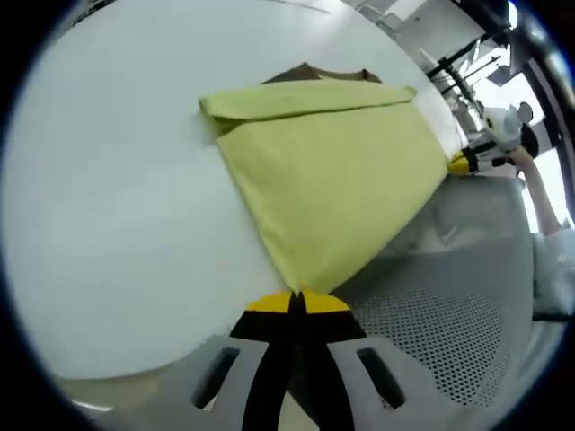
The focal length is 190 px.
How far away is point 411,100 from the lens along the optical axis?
27.4cm

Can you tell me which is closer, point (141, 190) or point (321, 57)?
point (141, 190)

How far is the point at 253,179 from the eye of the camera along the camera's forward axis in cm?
12.5

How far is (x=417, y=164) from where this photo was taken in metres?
0.210

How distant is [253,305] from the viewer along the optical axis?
0.291ft

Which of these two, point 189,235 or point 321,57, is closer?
point 189,235

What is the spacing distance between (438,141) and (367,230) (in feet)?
1.047

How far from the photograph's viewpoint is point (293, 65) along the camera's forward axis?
0.582 ft

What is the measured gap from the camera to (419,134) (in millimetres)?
242

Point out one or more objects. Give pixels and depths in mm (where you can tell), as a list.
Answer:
- grey mesh chair (432, 306)
- yellow garment (322, 171): 146 mm
- brown collar (314, 74): 182 mm
- white table (118, 180)

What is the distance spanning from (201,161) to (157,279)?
8.4 cm

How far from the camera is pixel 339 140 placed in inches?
6.38

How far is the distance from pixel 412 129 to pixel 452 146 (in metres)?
0.236

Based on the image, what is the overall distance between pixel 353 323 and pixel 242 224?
0.282 feet

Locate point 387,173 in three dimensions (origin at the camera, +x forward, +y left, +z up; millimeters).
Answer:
(177, -95, 39)

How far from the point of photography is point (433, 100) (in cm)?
39.7

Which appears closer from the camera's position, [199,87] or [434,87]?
[199,87]

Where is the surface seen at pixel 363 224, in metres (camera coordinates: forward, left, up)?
(0.147, -0.055, -0.011)
